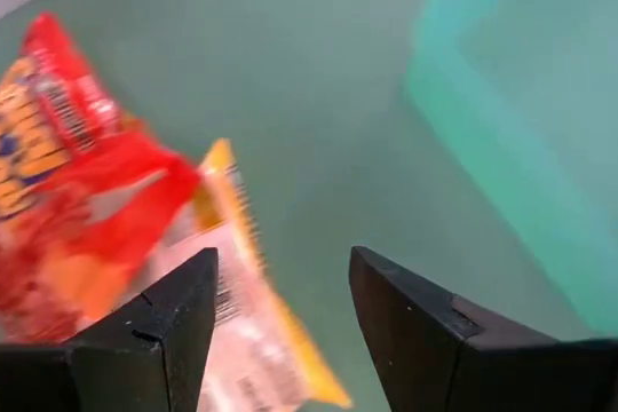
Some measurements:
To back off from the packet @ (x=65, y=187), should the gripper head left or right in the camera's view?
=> right
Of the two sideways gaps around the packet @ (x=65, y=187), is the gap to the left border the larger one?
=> no
